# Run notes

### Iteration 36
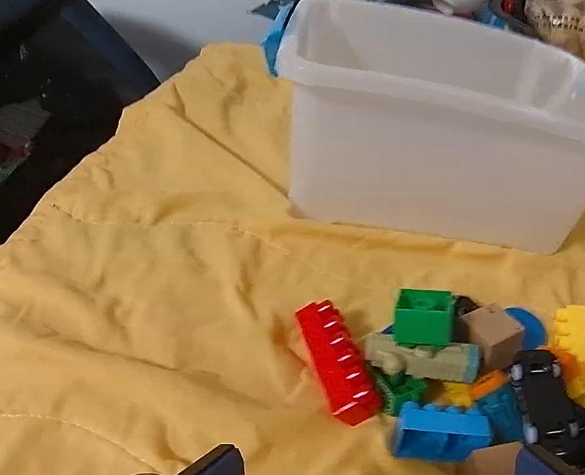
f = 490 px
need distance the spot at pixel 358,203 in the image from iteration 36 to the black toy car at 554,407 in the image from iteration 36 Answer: 19.7 centimetres

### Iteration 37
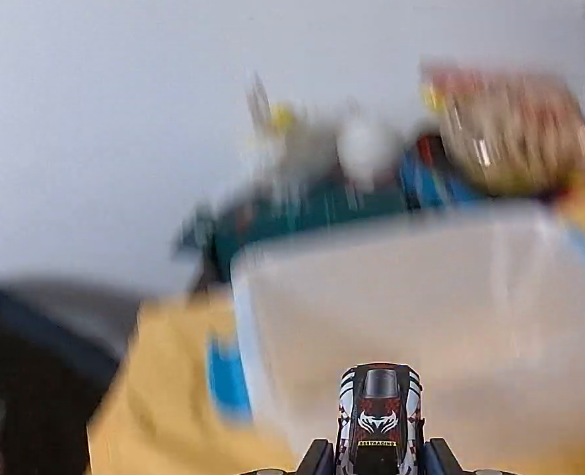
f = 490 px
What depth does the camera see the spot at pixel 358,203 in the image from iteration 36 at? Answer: 35.7 centimetres
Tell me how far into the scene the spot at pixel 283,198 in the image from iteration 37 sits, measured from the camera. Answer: 67.0 centimetres
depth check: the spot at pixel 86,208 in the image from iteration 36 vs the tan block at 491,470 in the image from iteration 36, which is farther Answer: the spot at pixel 86,208 in the image from iteration 36
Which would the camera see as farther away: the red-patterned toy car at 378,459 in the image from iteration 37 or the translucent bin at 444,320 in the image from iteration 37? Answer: the translucent bin
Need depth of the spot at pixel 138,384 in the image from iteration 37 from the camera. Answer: 42.6 centimetres
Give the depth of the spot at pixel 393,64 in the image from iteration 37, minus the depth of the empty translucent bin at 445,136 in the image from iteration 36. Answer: 40.5 centimetres
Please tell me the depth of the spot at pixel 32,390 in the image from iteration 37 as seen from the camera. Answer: 77.1 centimetres
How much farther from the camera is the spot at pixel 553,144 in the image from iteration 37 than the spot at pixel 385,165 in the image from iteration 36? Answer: 22.5 centimetres
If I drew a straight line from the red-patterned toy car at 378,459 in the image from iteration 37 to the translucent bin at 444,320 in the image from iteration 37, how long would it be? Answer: 31.1 centimetres
